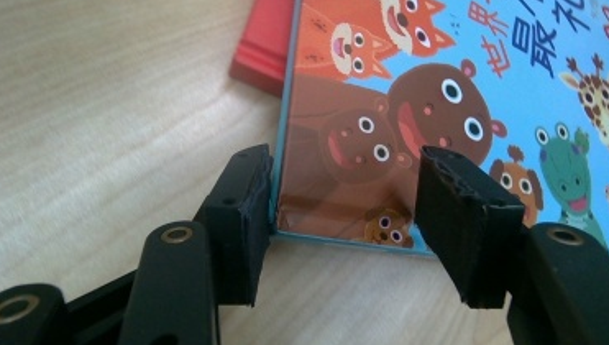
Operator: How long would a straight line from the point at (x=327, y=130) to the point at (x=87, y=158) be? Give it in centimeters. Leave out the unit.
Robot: 6.7
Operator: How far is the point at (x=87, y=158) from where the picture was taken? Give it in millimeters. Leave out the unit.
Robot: 99
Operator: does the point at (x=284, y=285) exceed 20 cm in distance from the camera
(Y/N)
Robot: N
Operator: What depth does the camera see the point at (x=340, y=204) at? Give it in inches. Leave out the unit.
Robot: 3.9
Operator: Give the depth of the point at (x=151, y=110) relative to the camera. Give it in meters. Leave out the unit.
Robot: 0.109
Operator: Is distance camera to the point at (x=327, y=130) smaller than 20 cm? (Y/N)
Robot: Y
